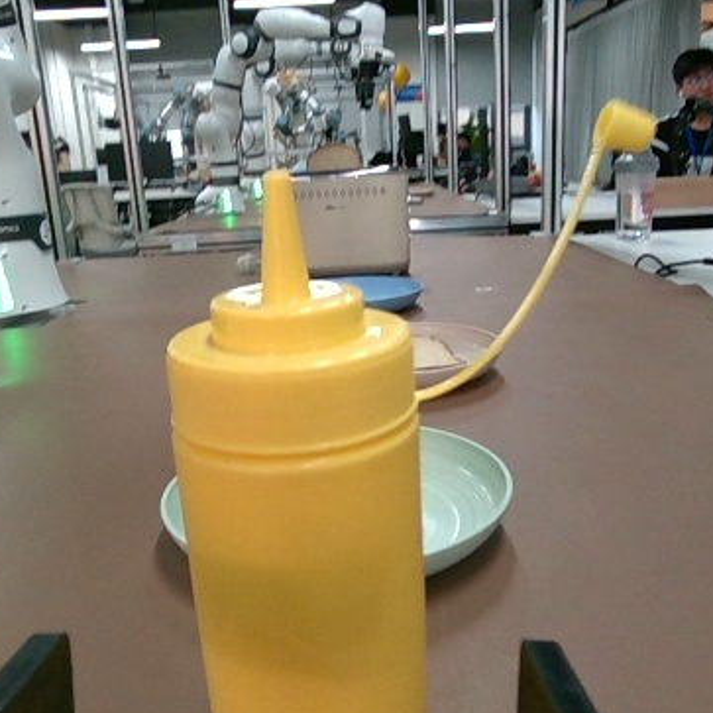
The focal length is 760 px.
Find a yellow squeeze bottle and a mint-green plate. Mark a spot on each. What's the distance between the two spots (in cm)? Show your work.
Yellow squeeze bottle: pixel (293, 383), depth ~ 16.2 cm
Mint-green plate: pixel (468, 482), depth ~ 45.4 cm
Gap across the image ~ 10.1 cm
Depth gap = 45.4 - 16.2 = 29.2 cm
Straight-line distance = sqrt(gap across the image**2 + depth gap**2) = sqrt(10.1**2 + 29.2**2) = 30.9 cm
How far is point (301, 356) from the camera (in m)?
0.17
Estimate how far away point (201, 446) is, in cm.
17.2
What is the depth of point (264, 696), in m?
0.19
